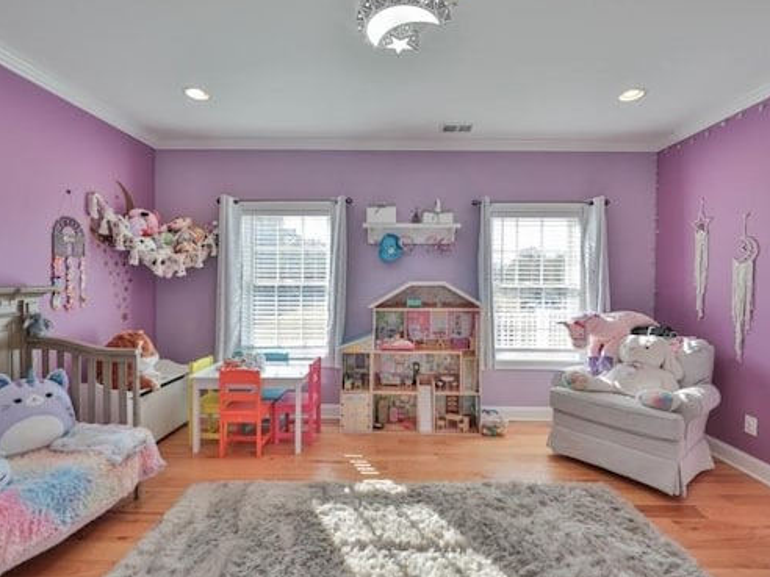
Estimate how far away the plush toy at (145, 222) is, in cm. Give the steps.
Edges: (128, 221), (159, 222)
Actual span ≈ 25.5 cm
Apparent span = √((159 − 128)² + (222 − 221)²) = 31 px
Focal length ≈ 420 px
Depth = focal length × actual span ÷ apparent span = 420 × 25.5 ÷ 31 = 345.5 cm
